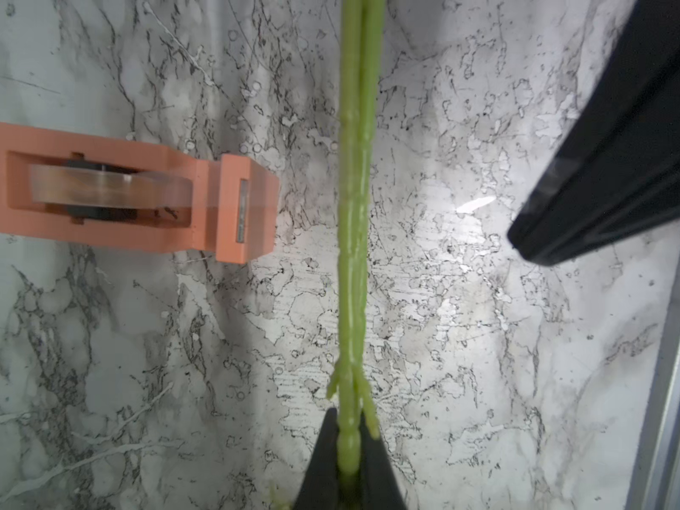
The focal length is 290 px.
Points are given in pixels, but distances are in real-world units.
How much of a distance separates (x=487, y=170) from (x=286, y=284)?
139 millimetres

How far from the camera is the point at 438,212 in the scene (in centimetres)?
17.6

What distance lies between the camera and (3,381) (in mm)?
180

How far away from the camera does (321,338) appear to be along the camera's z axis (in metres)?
0.182

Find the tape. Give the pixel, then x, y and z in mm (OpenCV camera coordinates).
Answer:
[123,198], at (-89, -22, 119)

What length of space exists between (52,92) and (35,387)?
0.169m

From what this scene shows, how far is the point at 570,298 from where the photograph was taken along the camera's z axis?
18.3cm

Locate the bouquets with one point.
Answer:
(352, 220)

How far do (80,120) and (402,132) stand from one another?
187mm

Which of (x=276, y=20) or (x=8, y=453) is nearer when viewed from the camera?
(x=276, y=20)

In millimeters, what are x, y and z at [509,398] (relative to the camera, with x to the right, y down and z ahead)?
(113, 90, 188)

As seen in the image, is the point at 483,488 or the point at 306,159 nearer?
the point at 306,159

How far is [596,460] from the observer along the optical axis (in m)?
0.195

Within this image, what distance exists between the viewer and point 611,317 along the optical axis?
185 millimetres

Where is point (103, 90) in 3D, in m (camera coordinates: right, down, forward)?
(-0.135, -0.087, 0.165)

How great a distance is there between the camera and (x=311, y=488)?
0.063 meters

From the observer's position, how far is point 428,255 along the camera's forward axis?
178mm

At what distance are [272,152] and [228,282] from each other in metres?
0.079

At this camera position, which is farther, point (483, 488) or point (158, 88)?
point (483, 488)
